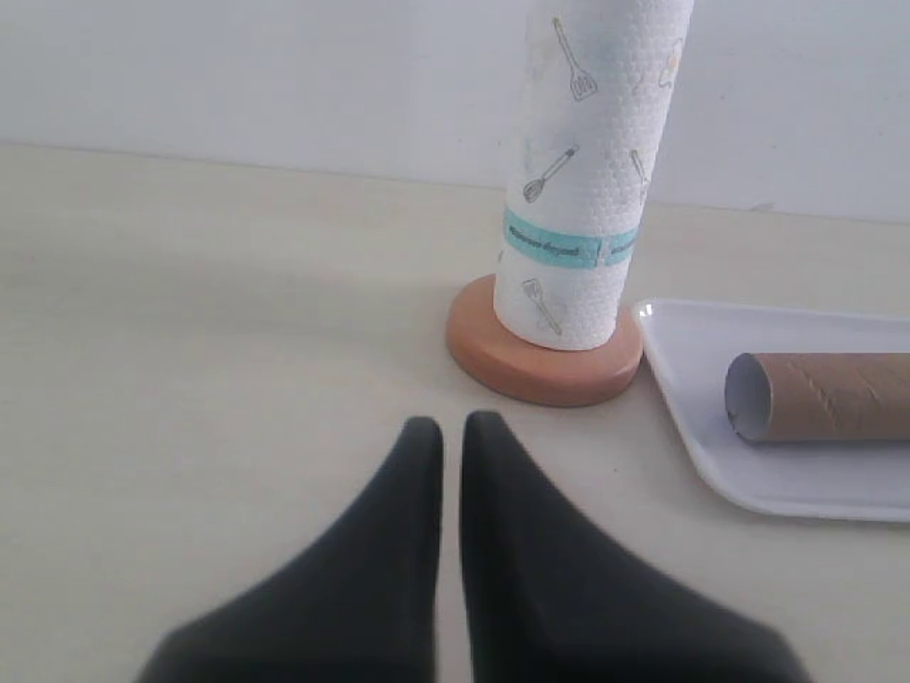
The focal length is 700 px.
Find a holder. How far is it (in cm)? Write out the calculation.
Position in the image: (541, 362)
Edges: (447, 324), (638, 370)
Span in pixels = sqrt((638 - 447)^2 + (370 - 324)^2) = 196 px
True span: about 11.9 cm
Distance = focal length * true span / span in pixels = 700 * 11.9 / 196 = 42.5 cm
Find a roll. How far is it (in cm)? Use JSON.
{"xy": [583, 155], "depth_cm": 34.1}
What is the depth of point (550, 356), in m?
0.414
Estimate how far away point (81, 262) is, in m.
0.482
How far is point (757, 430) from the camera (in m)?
0.380
